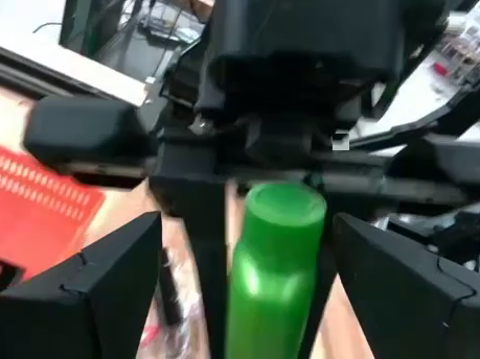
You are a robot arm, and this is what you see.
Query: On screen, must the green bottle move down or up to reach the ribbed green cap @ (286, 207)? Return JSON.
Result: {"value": "up"}
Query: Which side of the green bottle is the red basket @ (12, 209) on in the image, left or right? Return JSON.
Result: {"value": "left"}
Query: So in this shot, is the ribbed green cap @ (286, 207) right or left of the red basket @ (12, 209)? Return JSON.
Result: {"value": "right"}
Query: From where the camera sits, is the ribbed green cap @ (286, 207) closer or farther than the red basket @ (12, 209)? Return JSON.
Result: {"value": "closer"}
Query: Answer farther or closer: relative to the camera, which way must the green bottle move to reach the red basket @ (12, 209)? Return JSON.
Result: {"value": "farther"}
